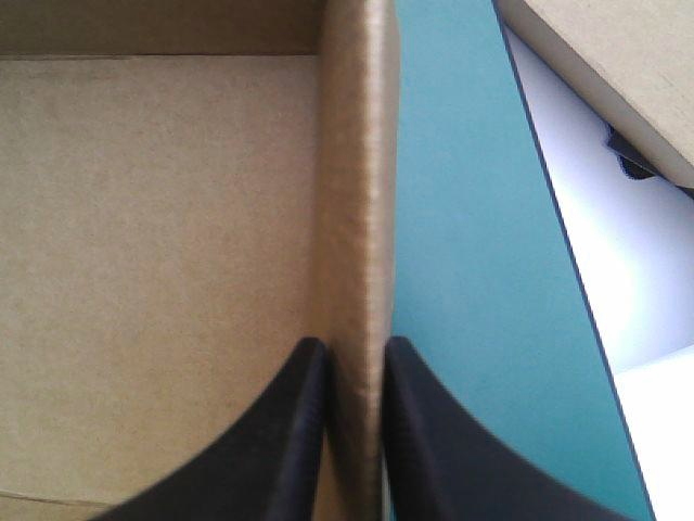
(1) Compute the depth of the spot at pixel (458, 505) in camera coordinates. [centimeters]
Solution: 6.2 cm
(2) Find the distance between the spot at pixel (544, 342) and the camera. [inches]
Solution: 10.0 in
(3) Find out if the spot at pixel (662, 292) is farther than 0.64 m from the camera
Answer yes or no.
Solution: No
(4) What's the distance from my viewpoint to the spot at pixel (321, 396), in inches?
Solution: 4.1 in
